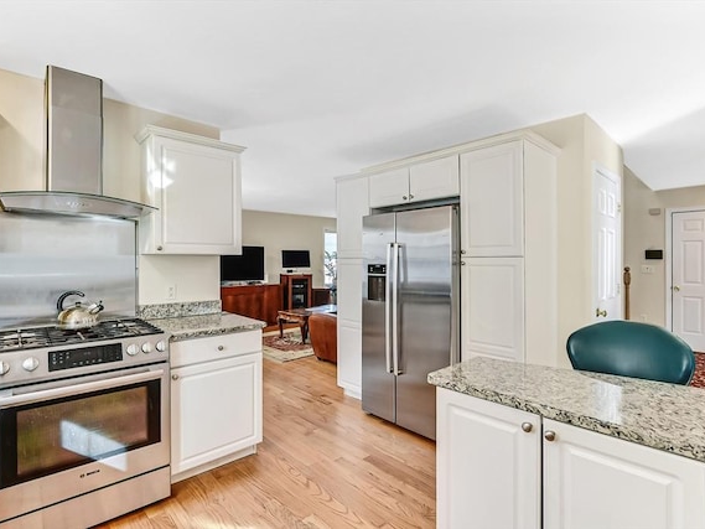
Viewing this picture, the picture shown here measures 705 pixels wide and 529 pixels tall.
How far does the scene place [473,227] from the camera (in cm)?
280

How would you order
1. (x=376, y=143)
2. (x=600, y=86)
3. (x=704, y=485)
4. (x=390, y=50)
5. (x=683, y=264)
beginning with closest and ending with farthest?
(x=704, y=485), (x=390, y=50), (x=600, y=86), (x=376, y=143), (x=683, y=264)

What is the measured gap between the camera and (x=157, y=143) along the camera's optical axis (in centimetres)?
254

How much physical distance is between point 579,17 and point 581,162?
1.31m

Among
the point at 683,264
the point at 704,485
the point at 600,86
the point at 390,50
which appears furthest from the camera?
the point at 683,264

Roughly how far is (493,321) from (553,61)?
1643 millimetres

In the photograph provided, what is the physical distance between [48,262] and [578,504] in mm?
2927

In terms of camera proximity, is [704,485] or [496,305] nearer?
[704,485]

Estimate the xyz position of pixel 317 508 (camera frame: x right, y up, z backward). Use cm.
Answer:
(-19, -134, -211)

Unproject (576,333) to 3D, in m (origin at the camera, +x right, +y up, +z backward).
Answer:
(1.01, -0.31, -1.72)

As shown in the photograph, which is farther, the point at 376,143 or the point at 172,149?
the point at 376,143

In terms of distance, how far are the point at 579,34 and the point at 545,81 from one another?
1.61 feet

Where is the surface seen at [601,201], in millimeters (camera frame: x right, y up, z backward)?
(2029, 515, -3110)

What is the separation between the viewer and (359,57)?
2084mm

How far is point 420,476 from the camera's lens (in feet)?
7.91

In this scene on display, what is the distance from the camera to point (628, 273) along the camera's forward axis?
5.56 m

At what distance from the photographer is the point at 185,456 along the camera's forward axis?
7.48 ft

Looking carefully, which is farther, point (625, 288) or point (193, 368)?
point (625, 288)

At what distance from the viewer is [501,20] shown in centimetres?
176

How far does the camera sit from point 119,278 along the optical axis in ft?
8.64

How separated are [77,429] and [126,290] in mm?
1015

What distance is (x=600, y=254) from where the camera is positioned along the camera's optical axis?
10.0ft

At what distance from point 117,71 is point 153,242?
103 centimetres
